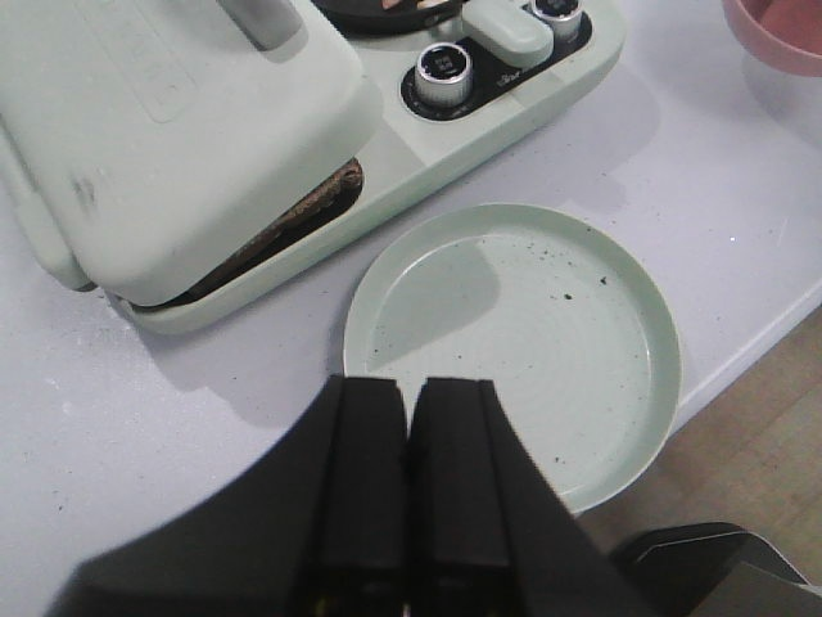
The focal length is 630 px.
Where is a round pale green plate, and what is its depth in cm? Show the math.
Location: (511, 295)
Endpoints: (387, 249), (670, 423)
Size in the image = √((670 − 387)² + (423 − 249)²) = 332 px
Actual size ≈ 18.2 cm
Distance from the camera = focal length × actual size ÷ size in the image = 630 × 18.2 ÷ 332 = 34.5 cm
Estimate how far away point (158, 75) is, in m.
0.31
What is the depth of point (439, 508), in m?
0.07
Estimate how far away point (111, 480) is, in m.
0.35
